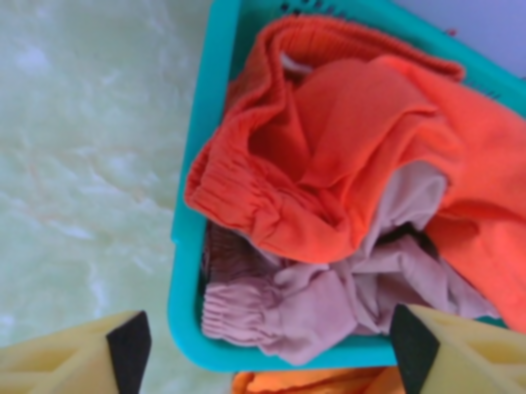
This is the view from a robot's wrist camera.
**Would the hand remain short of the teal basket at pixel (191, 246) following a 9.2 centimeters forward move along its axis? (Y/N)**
N.

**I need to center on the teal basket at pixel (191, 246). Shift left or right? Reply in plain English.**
The teal basket at pixel (191, 246)? left.

